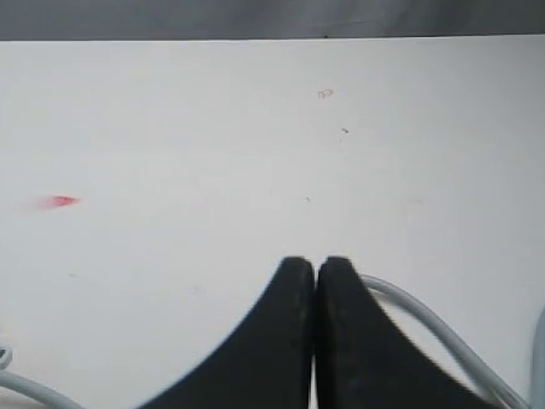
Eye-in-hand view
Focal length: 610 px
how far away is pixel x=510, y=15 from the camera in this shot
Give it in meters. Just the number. 0.939
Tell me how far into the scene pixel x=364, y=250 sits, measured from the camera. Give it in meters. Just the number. 0.393
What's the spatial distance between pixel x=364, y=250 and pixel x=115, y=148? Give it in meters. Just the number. 0.226
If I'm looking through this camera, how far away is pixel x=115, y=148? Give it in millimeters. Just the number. 498
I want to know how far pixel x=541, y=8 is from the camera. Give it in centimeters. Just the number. 93.3
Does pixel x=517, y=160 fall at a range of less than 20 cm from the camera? Nope.
